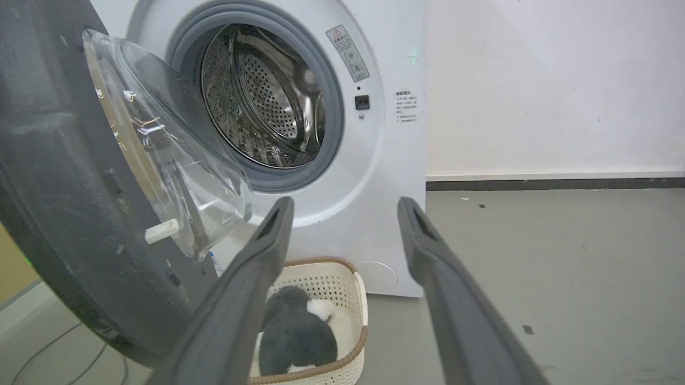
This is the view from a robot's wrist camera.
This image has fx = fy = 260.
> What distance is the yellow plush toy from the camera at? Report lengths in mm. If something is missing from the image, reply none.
none
> Is there a grey-blue gasket in view? Reply YES or NO.
YES.
> Where in the image do you see the grey-and-white plush toy, and how far from the camera (in mm)? If something is missing from the image, reply none.
(296, 332), 470 millimetres
> Camera-to-steel drum range? Report lengths in mm. If something is missing from the image, reply none.
852 millimetres.
